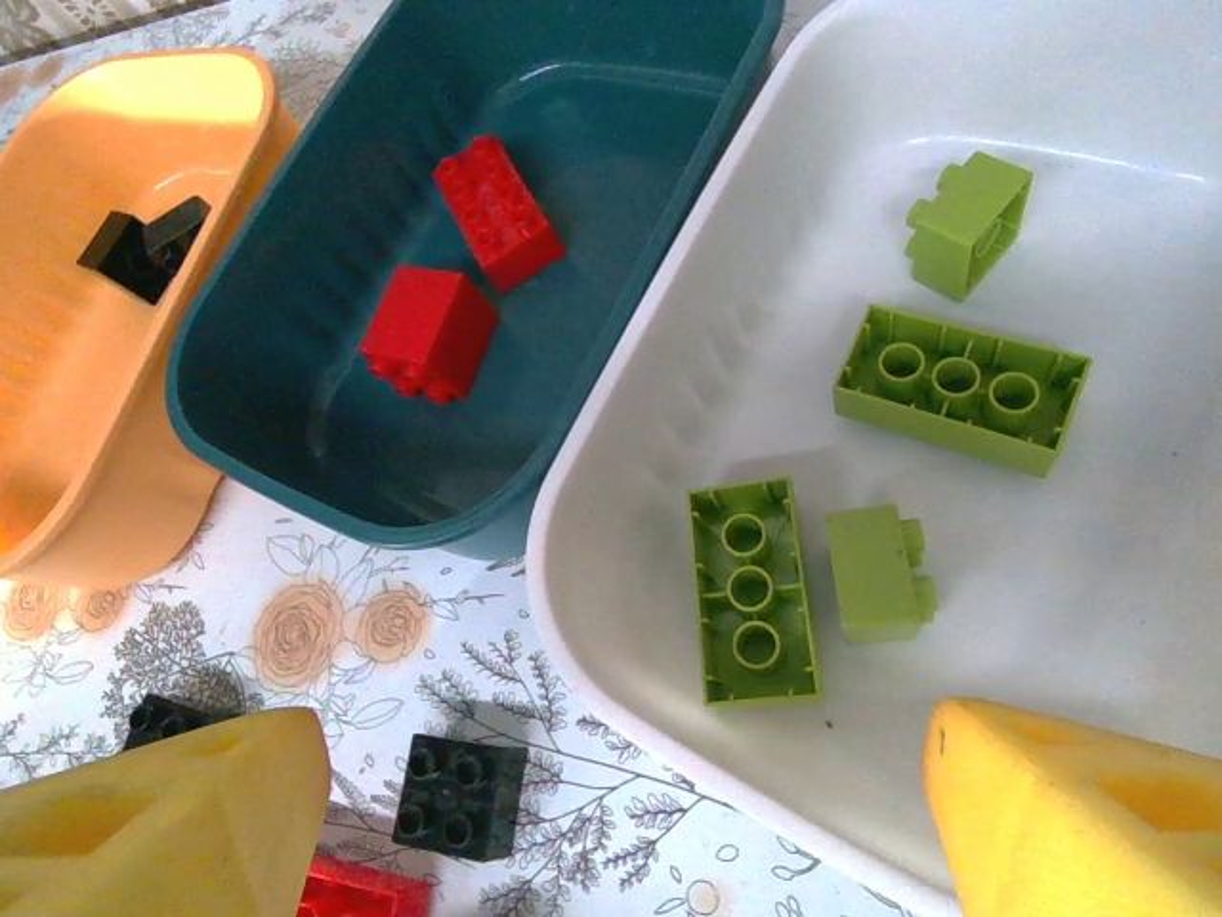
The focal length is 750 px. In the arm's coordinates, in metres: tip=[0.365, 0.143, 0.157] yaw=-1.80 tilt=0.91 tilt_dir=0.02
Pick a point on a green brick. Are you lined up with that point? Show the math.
Green brick: pixel (875, 545)
Where the gripper would land, going straight down: (735, 765)
Error right in the picture ≈ 0.037 m
Error up in the picture ≈ 0.054 m
Picture right, in the arm's axes = (cos(yaw), sin(yaw)) = (cos(-1.80), sin(-1.80)) = (-0.227, -0.974)
Picture up, in the arm's axes = (-sin(yaw), cos(yaw)) = (0.974, -0.227)
Move = error right × picture right + error up × picture up = 0.037 × (-0.227, -0.974) + 0.054 × (0.974, -0.227) = (0.044, -0.048) m
Target = tip + move = (0.365, 0.143) + (0.044, -0.048) = (0.409, 0.095) m
Distance to move = √(0.044² + (-0.048)²) = 0.065 m
Lined up (within 0.02 m)? 0.065 ≥ 0.02, so no
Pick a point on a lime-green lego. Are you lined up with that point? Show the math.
Lime-green lego: pixel (986, 396)
Where the gripper would land, going straight down: (735, 765)
Error right in the picture ≈ 0.074 m
Error up in the picture ≈ 0.097 m
Picture right, in the arm's axes = (cos(yaw), sin(yaw)) = (cos(-1.80), sin(-1.80)) = (-0.227, -0.974)
Picture up, in the arm's axes = (-sin(yaw), cos(yaw)) = (0.974, -0.227)
Move = error right × picture right + error up × picture up = 0.074 × (-0.227, -0.974) + 0.097 × (0.974, -0.227) = (0.078, -0.094) m
Target = tip + move = (0.365, 0.143) + (0.078, -0.094) = (0.443, 0.049) m
Distance to move = √(0.078² + (-0.094)²) = 0.122 m
Lined up (within 0.02 m)? 0.122 ≥ 0.02, so no
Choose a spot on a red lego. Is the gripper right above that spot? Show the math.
Red lego: pixel (510, 237)
Where the gripper would land, going straight down: (735, 765)
Error right in the picture ≈ -0.078 m
Error up in the picture ≈ 0.194 m
Picture right, in the arm's axes = (cos(yaw), sin(yaw)) = (cos(-1.80), sin(-1.80)) = (-0.227, -0.974)
Picture up, in the arm's axes = (-sin(yaw), cos(yaw)) = (0.974, -0.227)
Move = error right × picture right + error up × picture up = -0.078 × (-0.227, -0.974) + 0.194 × (0.974, -0.227) = (0.207, 0.032) m
Target = tip + move = (0.365, 0.143) + (0.207, 0.032) = (0.572, 0.175) m
Distance to move = √(0.207² + 0.032²) = 0.209 m
Lined up (within 0.02 m)? 0.209 ≥ 0.02, so no
